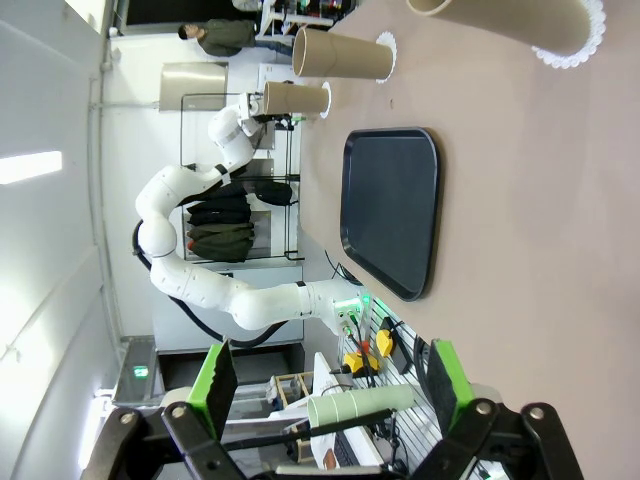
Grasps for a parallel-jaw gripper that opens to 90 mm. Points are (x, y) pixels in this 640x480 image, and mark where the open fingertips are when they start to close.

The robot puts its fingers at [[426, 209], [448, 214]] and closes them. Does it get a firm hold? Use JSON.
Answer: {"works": true}

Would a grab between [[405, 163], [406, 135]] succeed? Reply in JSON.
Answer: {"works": false, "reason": "misses"}

